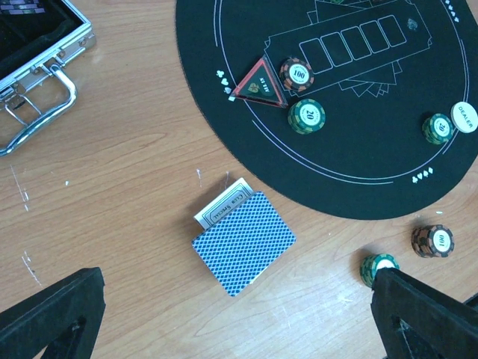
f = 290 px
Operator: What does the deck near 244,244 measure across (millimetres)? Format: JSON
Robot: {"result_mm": 84}
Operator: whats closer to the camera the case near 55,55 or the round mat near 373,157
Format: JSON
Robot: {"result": "case"}
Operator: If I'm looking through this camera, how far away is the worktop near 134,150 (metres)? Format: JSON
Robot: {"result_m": 0.304}
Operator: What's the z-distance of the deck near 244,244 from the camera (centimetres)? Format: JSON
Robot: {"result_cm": 27.9}
